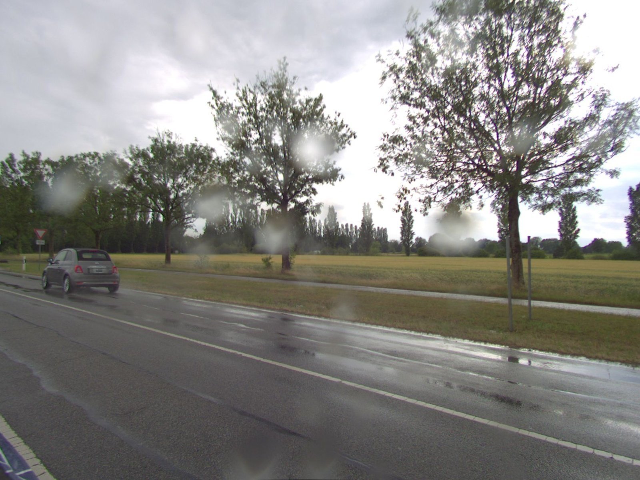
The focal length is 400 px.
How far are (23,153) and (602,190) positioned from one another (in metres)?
57.6

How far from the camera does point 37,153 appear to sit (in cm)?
4886

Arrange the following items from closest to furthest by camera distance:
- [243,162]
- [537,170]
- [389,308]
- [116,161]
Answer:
[389,308] → [537,170] → [243,162] → [116,161]

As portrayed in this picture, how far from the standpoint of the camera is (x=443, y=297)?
14.1 meters

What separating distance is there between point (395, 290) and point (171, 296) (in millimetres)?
9228

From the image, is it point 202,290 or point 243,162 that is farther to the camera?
point 243,162

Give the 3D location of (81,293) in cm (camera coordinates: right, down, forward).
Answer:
(-722, 158, 1183)

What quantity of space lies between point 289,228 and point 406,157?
974 cm

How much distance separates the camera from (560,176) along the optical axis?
1662 centimetres

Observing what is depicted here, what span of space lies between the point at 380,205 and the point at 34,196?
39.5 metres

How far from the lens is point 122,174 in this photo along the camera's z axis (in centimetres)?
2881

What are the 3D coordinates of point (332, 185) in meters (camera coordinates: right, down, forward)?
(0.72, -3.21, 24.03)

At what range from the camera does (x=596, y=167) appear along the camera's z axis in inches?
547

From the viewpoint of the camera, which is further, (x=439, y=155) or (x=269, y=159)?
(x=269, y=159)

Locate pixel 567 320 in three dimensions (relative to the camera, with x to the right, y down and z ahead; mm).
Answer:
(5661, 1797, 9328)

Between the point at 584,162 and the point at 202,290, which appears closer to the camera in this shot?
the point at 584,162

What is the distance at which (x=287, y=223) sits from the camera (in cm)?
2436

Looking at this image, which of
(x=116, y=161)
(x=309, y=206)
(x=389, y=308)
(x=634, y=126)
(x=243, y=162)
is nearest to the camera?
(x=389, y=308)

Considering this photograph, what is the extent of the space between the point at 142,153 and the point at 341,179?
59.4 ft

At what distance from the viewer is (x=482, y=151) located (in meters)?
13.8

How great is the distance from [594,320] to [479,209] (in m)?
9.77

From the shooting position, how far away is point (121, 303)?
10.6m

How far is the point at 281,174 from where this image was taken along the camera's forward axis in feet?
80.3
